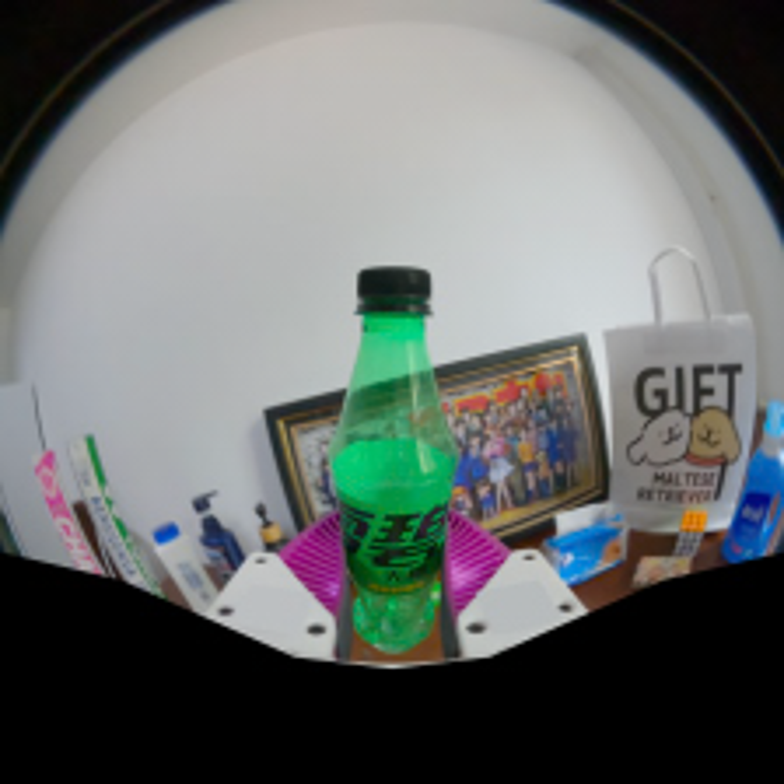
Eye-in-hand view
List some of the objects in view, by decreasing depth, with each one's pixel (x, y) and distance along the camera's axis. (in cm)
- framed group picture: [526, 421], 51.8 cm
- small amber bottle: [271, 533], 42.4 cm
- blue spray bottle: [218, 544], 39.0 cm
- white bottle: [173, 547], 35.9 cm
- blue tissue pack: [582, 554], 33.4 cm

